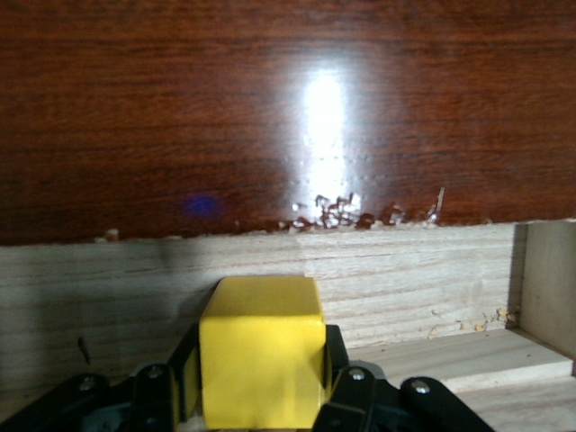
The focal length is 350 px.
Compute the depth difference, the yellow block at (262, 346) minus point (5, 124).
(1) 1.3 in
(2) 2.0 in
(2) 2.0 in

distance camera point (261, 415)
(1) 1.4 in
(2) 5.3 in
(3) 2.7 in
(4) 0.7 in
(2) 5.3 in

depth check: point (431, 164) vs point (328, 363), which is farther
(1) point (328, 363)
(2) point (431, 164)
(1) point (328, 363)

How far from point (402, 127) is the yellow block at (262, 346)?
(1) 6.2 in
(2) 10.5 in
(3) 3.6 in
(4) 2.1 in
(3) 3.6 in

